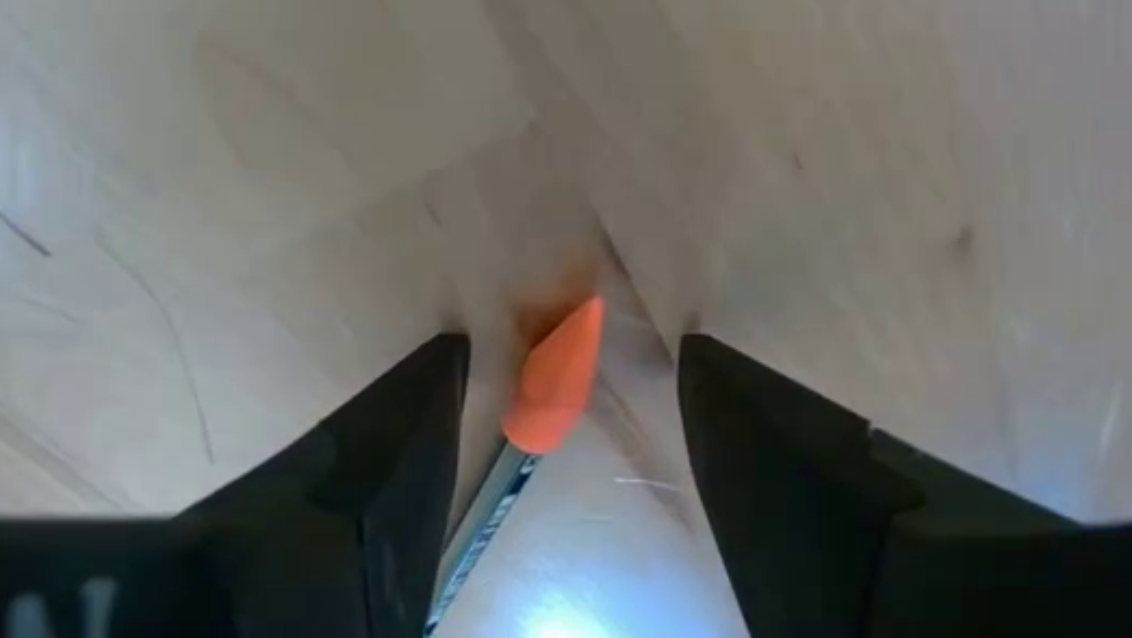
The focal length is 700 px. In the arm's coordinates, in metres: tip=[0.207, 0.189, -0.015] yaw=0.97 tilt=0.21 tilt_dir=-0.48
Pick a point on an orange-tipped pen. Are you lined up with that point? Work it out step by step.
Orange-tipped pen: at (554, 378)
Going straight down, the gripper lands at: (575, 367)
Offset right in the image: about -0.003 m
Offset up in the image: about -0.001 m
Image right, in the arm's axes = (cos(yaw), sin(yaw)) = (cos(0.97), sin(0.97)) = (0.565, 0.825)
Image up, in the arm's axes = (-sin(yaw), cos(yaw)) = (-0.825, 0.565)
Move = offset right * image right + offset up * image up = -0.003 * (0.565, 0.825) + (-0.001) * (-0.825, 0.565) = (-0.001, -0.003) m
Goal = tip + move = (0.207, 0.189) + (-0.001, -0.003) = (0.206, 0.186) m
Distance to move = sqrt((-0.001)^2 + (-0.003)^2) = 0.003 m
Lined up (within 0.02 m)? 0.003 < 0.02, so yes
